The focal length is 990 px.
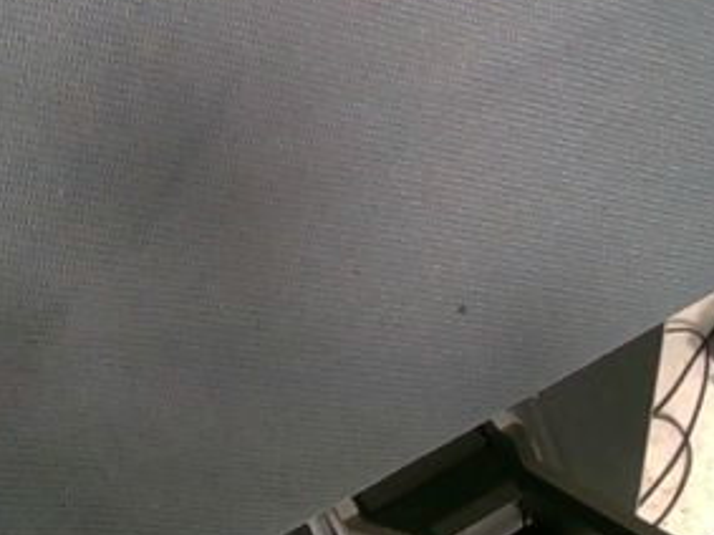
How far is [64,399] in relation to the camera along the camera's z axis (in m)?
0.152

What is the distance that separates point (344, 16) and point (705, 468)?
4.396 feet

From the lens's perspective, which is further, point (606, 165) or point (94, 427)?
point (606, 165)

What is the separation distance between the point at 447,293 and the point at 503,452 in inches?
24.35

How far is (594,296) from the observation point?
0.183 metres

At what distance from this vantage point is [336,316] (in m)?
0.165

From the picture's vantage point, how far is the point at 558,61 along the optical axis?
0.167 meters

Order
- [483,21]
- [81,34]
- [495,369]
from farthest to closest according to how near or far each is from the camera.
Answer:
[495,369] → [483,21] → [81,34]

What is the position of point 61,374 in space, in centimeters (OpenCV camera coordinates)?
(-4.5, 1.6, 15.1)

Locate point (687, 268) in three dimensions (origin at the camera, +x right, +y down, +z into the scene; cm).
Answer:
(6.2, 0.0, 18.9)

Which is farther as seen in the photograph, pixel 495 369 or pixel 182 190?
pixel 495 369

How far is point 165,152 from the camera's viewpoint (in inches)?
5.77

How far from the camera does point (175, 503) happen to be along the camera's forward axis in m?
0.164

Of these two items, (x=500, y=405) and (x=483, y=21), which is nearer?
(x=483, y=21)

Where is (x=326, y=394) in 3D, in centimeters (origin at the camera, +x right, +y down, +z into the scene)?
(-0.5, 2.1, 16.9)

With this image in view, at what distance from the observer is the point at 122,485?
0.160 metres

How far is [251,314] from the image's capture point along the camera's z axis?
0.160m

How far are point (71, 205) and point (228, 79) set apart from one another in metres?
0.030

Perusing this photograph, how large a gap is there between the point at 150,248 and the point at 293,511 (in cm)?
5.4

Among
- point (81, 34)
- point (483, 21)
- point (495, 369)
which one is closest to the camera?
point (81, 34)

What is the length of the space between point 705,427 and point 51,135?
52.18 inches

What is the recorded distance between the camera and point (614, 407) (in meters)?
0.885

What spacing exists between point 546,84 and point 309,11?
1.75 inches
